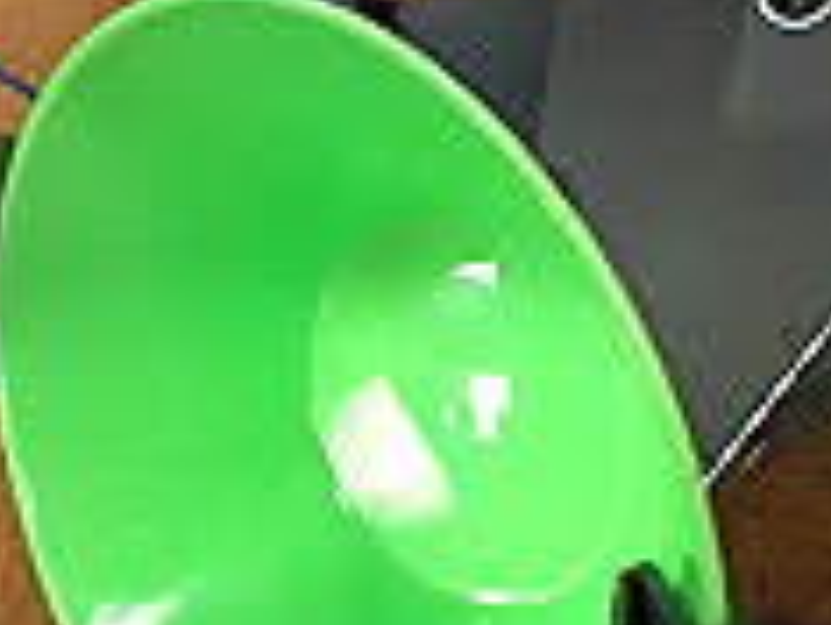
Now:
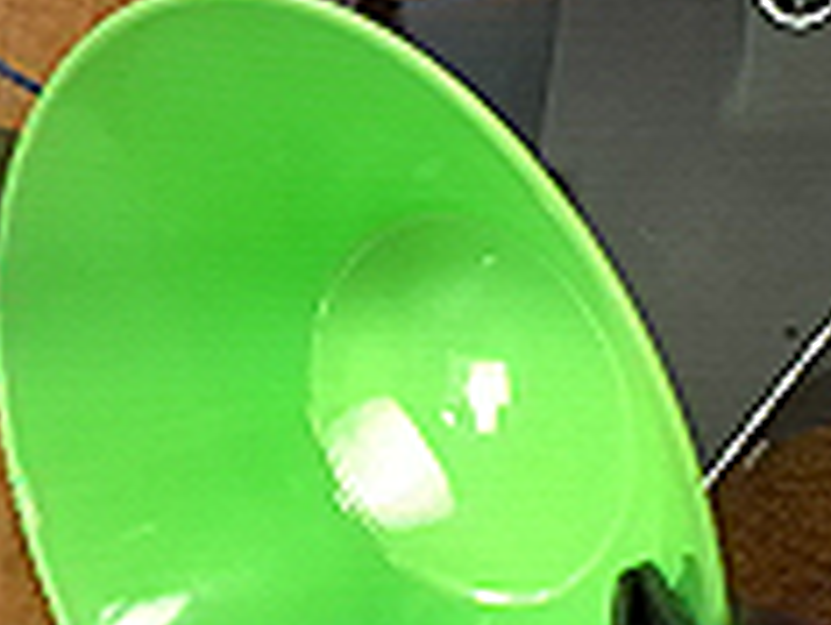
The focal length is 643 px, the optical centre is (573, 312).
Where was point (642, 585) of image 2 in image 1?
on the gripper
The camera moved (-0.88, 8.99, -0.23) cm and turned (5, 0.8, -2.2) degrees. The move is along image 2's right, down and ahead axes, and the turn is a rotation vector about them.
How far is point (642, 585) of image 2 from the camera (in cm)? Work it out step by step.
Match in image 1: it moves with the camera, so can't triangulate
Estimated depth: about 10.8 cm
